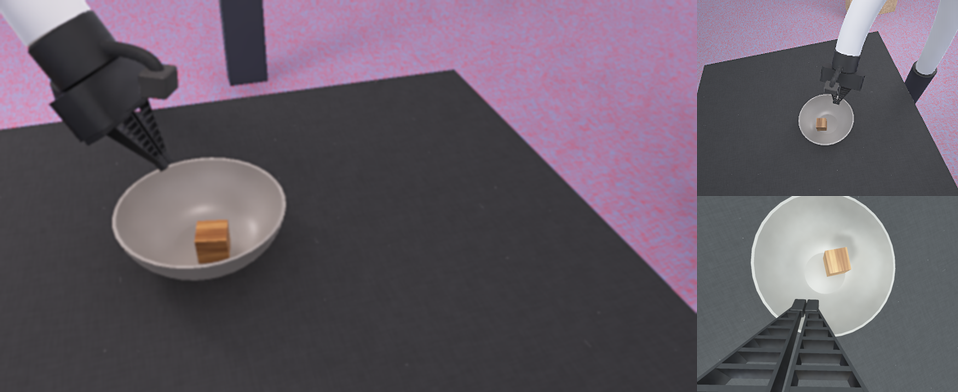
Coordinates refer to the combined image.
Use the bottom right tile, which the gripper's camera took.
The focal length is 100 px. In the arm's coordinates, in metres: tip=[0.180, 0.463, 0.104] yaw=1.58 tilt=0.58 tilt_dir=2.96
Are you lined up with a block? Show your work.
Block: at (836, 261)
Going straight down, the gripper lands at: (810, 296)
Gap right in the picture ≈ 0.038 m
Gap up in the picture ≈ 0.055 m
Picture right, in the arm's axes = (cos(yaw), sin(yaw)) = (cos(1.58), sin(1.58)) = (-0.009, 1.000)
Picture up, in the arm's axes = (-sin(yaw), cos(yaw)) = (-1.000, -0.009)
Move = gap right · picture right + gap up · picture up = 0.038 · (-0.009, 1.000) + 0.055 · (-1.000, -0.009) = (-0.055, 0.038) m
New position = tip + move = (0.180, 0.463) + (-0.055, 0.038) = (0.125, 0.501) m
Distance to move = √((-0.055)² + 0.038²) = 0.067 m
Lined up (within 0.02 m)? 0.067 ≥ 0.02, so no
